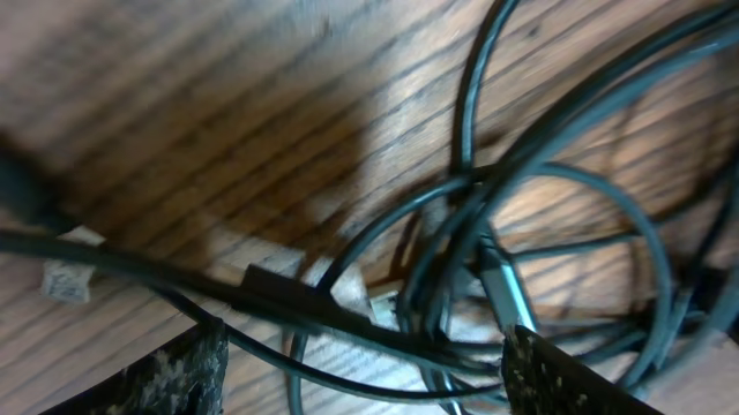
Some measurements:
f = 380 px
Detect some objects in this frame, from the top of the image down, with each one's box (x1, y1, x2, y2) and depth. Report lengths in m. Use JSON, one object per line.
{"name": "black cable", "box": [0, 0, 739, 415], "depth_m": 0.129}
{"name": "black plastic connector", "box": [477, 233, 537, 331], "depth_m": 0.114}
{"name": "black plastic connector", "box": [240, 264, 371, 325], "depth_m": 0.111}

